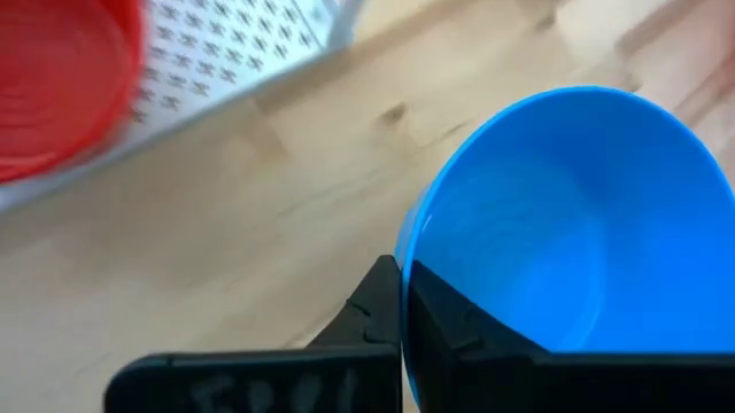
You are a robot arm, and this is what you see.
The real-world distance between pixel (442, 141) and pixel (495, 251) is approximately 4 inches.
The distance from the camera to pixel (120, 213) is 7 inches.
Of pixel (107, 17) and pixel (495, 251), the one nearer the lens is pixel (495, 251).
The camera sees pixel (148, 162) at a depth of 7 inches.
Pixel (442, 141) appears at a camera distance of 9 inches.
The vector from pixel (124, 146) to pixel (196, 303) has a length of 3 inches.
The distance from the camera to pixel (124, 146) comes out to 7 inches.
